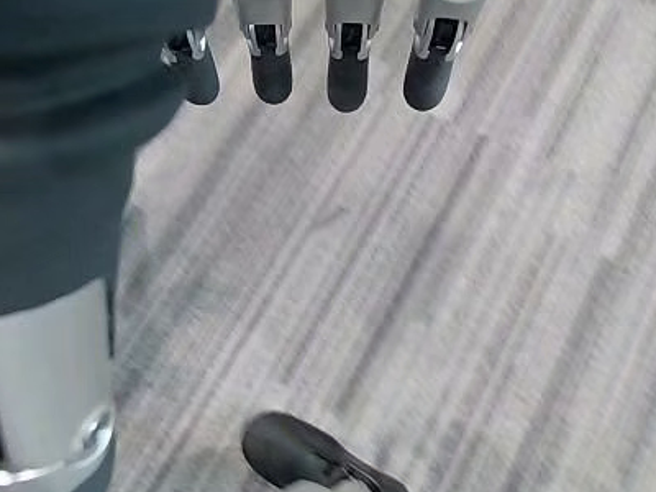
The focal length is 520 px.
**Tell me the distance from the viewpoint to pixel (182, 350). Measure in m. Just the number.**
0.572

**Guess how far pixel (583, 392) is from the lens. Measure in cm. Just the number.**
54.0

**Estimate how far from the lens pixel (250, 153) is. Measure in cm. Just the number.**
62.9

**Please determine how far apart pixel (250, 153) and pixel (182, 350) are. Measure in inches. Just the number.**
9.7

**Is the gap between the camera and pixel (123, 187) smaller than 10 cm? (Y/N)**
Y

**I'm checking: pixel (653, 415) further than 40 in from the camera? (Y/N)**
N

